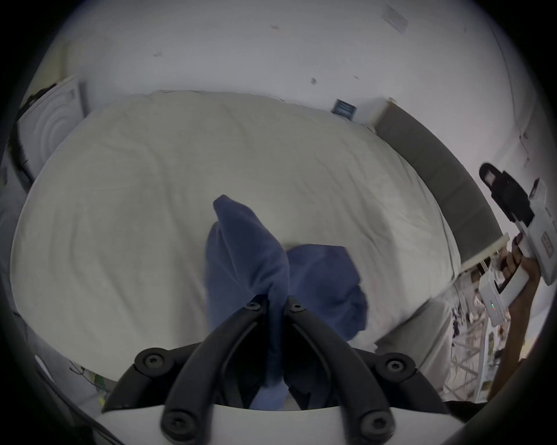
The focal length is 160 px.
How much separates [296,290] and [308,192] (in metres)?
0.24

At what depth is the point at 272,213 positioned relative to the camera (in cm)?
33.2

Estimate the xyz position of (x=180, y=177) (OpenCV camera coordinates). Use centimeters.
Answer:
(-21.1, -10.0, 30.9)

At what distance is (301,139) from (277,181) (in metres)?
0.27

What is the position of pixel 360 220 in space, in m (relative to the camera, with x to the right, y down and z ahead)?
(0.216, -0.008, 0.404)

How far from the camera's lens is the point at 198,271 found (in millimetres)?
233

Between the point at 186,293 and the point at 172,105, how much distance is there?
745 millimetres

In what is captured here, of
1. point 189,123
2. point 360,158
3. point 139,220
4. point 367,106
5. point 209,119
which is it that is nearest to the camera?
point 139,220

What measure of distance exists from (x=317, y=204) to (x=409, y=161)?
845 mm

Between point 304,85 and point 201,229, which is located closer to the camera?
point 201,229

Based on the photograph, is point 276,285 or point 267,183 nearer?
point 276,285

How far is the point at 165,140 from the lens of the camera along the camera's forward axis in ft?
1.16

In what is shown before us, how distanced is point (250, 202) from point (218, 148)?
0.20m

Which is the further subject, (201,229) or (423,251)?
(423,251)

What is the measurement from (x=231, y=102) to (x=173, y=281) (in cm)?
77.2

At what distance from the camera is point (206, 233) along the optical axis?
269 mm

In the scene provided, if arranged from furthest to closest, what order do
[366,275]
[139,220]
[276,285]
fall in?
[366,275] > [139,220] > [276,285]

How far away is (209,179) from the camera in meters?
0.33

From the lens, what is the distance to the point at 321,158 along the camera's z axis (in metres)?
0.50

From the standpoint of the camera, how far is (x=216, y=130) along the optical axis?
43.7cm

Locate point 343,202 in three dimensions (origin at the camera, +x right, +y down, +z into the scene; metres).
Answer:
(0.173, -0.055, 0.418)

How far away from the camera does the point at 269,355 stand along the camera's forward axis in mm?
80

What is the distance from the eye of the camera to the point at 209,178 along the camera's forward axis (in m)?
0.33
